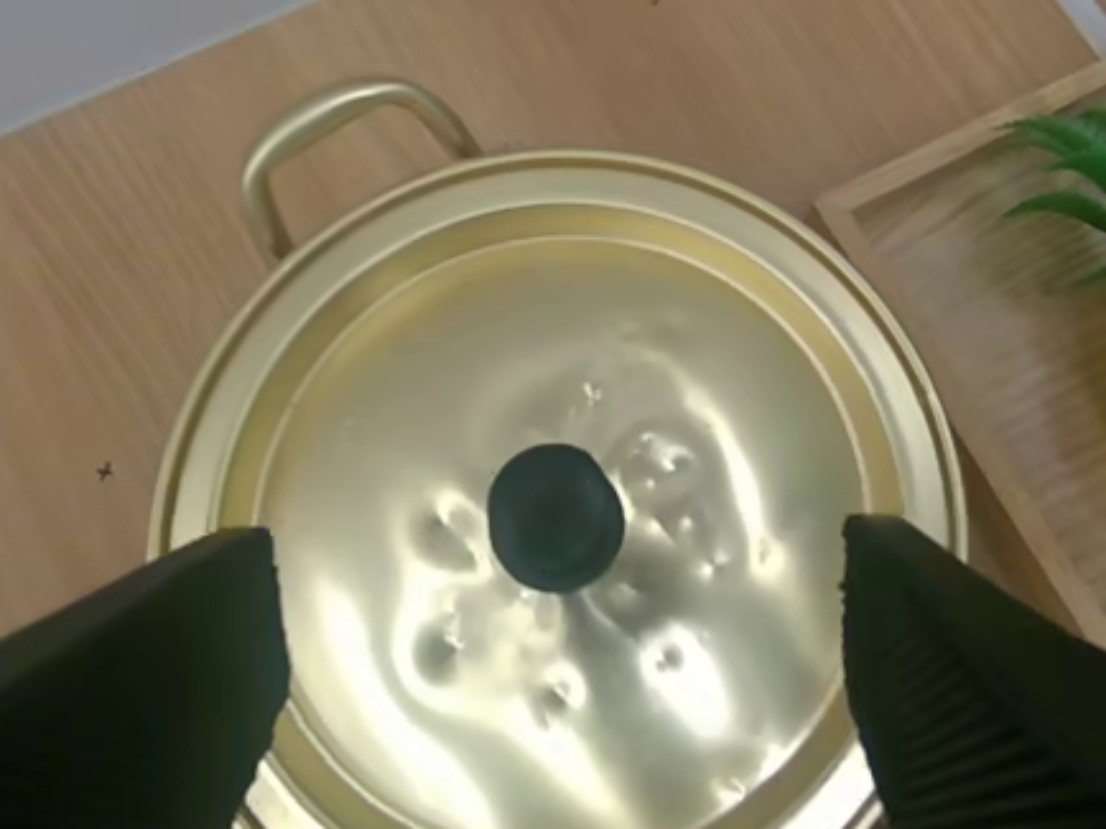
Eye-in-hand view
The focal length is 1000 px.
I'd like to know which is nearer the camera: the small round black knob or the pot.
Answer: The small round black knob.
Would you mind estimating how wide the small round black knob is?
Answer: Approximately 2.6 cm.
